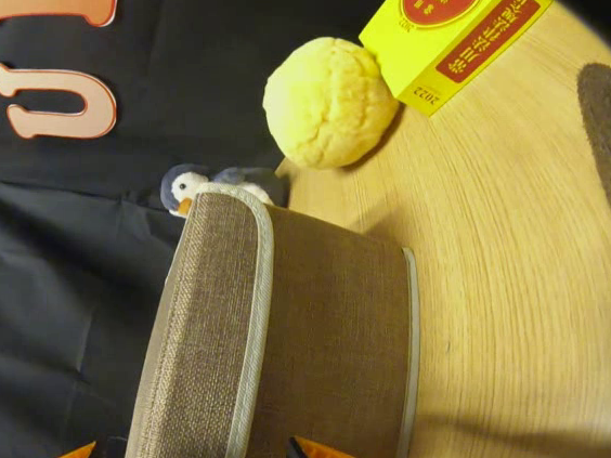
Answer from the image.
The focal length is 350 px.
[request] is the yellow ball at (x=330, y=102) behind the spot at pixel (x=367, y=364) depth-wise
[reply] Yes
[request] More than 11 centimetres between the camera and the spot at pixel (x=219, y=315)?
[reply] Yes
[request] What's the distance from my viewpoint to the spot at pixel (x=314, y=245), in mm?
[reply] 228 millimetres
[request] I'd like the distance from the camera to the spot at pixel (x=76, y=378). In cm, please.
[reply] 71.0 centimetres
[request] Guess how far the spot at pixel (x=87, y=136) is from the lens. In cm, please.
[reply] 74.5 centimetres
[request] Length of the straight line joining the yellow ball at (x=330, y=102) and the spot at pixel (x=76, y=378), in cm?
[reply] 93.6 centimetres
